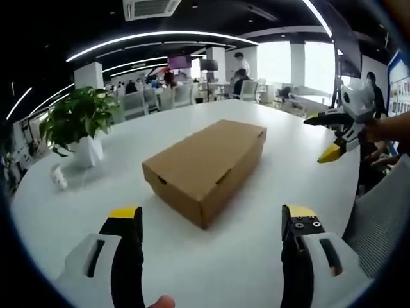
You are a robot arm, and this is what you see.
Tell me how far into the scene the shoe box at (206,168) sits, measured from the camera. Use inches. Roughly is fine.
9 in
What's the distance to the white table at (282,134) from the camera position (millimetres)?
530 mm
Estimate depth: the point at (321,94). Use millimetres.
3022 mm
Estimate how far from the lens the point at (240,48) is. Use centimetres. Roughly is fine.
522 cm
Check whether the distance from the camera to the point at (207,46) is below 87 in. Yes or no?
No
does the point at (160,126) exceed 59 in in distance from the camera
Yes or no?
No
